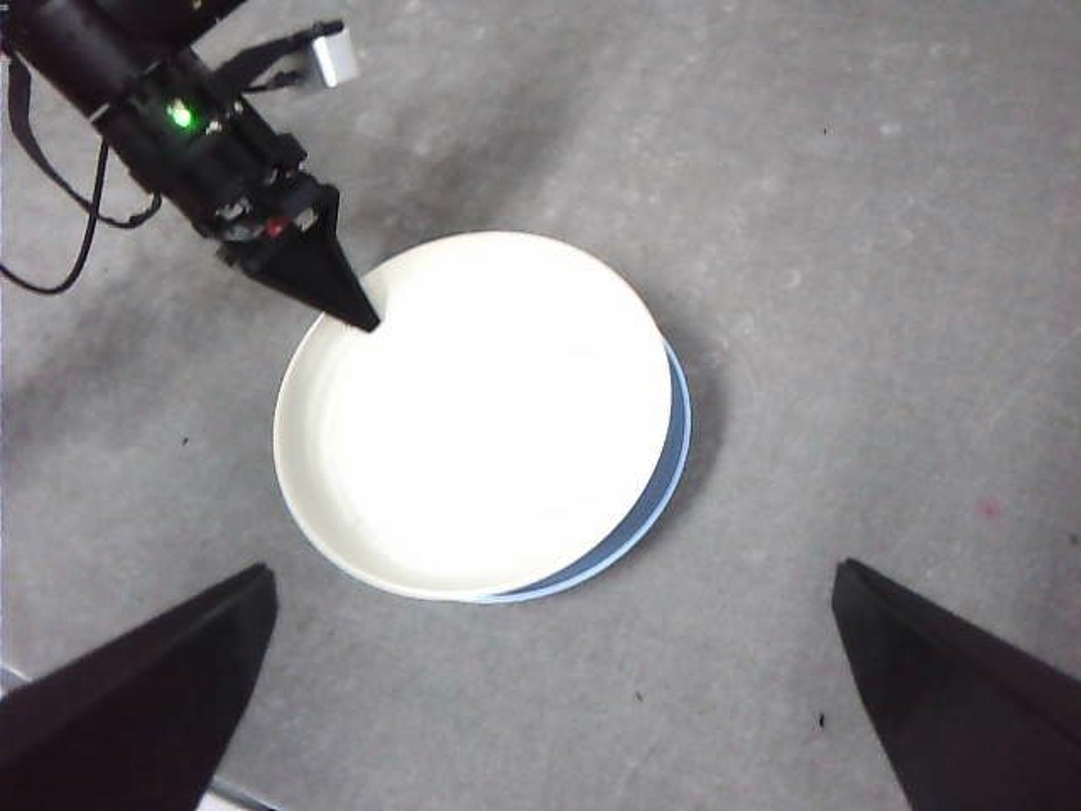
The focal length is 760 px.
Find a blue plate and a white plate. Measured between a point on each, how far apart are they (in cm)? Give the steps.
Blue plate: at (659, 490), depth ≈ 38.2 cm
White plate: at (463, 446), depth ≈ 41.3 cm
Offset in the image plane ≈ 10.4 cm
Depth offset = 41.3 - 38.2 = 3.1 cm
Total distance = √(offset in the image plane² + depth offset²) = √(10.4² + 3.1²) = 10.9 cm
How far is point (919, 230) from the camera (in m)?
0.46
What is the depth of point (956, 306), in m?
0.43
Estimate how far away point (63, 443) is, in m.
0.48
